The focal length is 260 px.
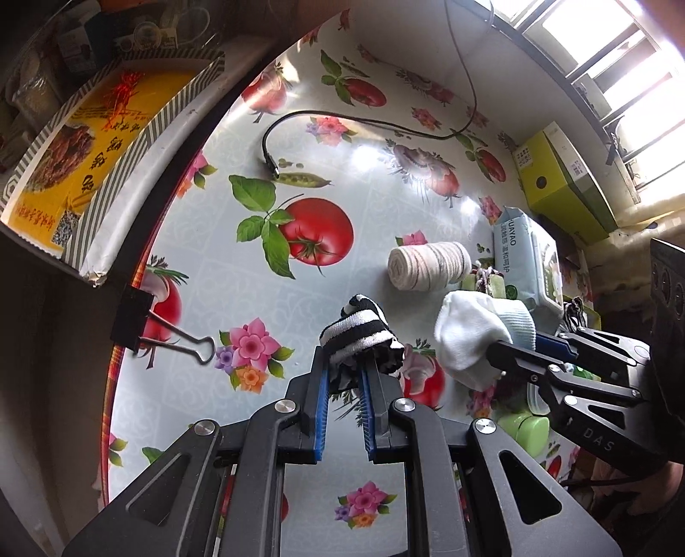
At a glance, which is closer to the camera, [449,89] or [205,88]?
[205,88]

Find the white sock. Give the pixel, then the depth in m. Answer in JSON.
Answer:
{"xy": [471, 334], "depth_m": 0.143}

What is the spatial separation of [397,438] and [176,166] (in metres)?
0.306

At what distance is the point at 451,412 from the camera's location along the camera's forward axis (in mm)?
230

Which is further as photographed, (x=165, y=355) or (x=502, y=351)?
(x=165, y=355)

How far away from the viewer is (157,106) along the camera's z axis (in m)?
0.210

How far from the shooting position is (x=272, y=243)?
216mm

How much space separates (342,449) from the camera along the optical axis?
0.631 ft

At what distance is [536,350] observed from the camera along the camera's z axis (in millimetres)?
142

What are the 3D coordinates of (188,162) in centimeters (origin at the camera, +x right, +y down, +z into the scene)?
(-16.5, -13.6, 22.7)

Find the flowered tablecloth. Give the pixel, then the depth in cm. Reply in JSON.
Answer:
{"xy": [300, 142], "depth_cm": 24.9}

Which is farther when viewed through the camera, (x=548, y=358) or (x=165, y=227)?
(x=165, y=227)

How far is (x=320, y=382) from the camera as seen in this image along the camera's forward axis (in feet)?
0.310

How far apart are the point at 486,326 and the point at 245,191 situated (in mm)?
222

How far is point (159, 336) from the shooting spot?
0.558 ft

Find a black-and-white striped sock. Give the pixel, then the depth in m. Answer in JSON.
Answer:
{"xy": [360, 330], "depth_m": 0.105}

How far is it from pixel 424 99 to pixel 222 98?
12.93 inches

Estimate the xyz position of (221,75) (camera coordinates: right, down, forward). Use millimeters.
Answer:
(-168, -301, 253)

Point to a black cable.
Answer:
(329, 113)

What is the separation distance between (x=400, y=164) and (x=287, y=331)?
9.06 inches

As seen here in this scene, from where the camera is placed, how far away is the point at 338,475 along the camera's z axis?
0.185m
